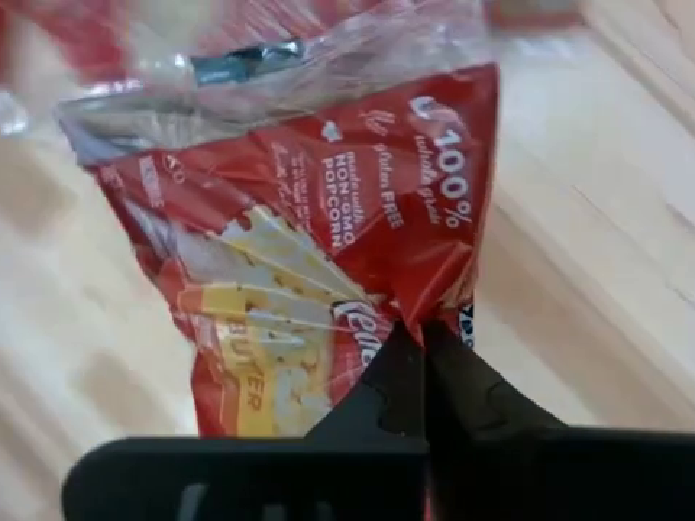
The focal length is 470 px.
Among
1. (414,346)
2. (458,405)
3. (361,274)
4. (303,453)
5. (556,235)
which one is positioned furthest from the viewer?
(556,235)

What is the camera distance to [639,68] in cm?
18.5

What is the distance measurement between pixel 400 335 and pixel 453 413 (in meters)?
0.028

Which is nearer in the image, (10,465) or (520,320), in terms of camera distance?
(520,320)

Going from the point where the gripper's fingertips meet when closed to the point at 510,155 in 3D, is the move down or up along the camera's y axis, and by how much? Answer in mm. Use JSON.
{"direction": "up", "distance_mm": 65}

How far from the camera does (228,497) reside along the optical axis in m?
0.035

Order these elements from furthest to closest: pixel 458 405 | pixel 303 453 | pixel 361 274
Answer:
pixel 361 274, pixel 458 405, pixel 303 453

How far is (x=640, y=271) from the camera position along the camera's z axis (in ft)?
0.624

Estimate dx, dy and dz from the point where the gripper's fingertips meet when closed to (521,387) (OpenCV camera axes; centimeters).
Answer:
(6.5, 3.8, 10.1)

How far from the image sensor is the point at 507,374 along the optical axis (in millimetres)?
211

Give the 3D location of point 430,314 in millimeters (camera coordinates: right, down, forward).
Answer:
(19, 12, 107)

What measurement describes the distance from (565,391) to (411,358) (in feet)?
0.495

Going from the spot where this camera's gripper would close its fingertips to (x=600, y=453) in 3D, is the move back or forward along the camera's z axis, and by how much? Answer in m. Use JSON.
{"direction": "back", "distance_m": 0.072}

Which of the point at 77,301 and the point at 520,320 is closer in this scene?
the point at 520,320

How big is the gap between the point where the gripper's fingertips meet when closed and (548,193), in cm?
12.6

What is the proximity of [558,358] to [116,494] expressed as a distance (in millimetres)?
203

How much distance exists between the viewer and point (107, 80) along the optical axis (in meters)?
0.269

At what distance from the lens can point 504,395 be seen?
69mm

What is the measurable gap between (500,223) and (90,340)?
24.6 cm

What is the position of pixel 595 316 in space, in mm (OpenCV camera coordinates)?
(107, 24, 197)

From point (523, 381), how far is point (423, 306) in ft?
0.418

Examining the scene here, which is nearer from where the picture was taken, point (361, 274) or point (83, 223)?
point (361, 274)

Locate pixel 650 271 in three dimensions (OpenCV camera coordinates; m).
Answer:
(0.126, 0.005, 0.189)

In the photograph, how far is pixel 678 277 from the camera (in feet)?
0.610

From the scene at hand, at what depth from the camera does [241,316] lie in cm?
13.5

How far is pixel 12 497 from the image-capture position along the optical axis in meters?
0.314

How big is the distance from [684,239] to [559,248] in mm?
47
